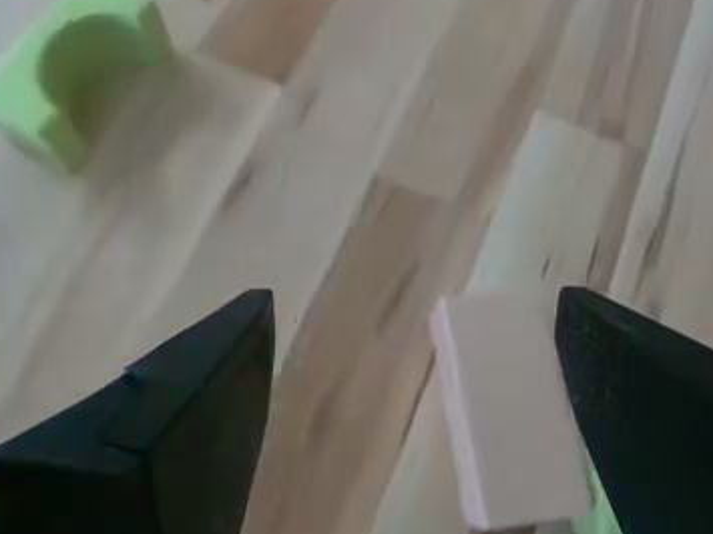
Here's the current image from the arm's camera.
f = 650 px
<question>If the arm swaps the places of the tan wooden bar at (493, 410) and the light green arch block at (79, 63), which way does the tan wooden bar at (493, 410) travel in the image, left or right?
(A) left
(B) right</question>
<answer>(A)</answer>
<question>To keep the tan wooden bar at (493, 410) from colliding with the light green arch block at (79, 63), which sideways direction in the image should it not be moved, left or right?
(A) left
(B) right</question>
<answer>(A)</answer>
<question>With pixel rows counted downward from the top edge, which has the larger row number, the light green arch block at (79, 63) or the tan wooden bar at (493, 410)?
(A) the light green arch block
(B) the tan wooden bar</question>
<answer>(B)</answer>
